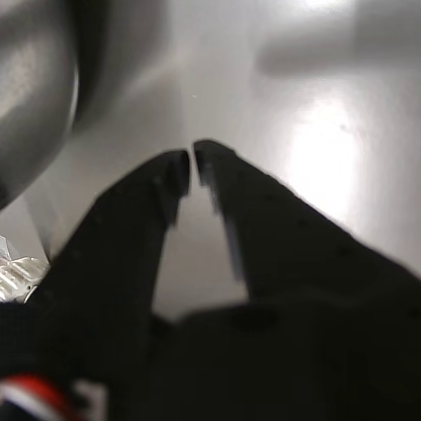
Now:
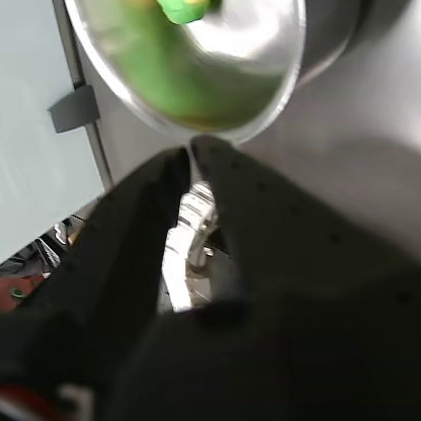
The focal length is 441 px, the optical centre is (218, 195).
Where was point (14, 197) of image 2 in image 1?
out of view
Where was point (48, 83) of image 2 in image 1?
out of view
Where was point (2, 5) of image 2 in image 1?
out of view
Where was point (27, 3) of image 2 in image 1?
out of view
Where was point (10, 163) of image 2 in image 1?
out of view
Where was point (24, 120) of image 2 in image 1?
out of view
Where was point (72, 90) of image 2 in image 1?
out of view
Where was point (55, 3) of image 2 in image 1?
out of view
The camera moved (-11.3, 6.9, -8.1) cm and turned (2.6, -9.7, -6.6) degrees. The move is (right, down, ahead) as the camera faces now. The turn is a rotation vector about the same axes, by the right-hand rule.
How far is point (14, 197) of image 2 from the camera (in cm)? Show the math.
Match in image 1: out of view, so can't triangulate
Depth by eye ≈ 54.1 cm
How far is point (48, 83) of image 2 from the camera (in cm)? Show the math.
Match in image 1: out of view, so can't triangulate
Depth by eye ≈ 52.6 cm
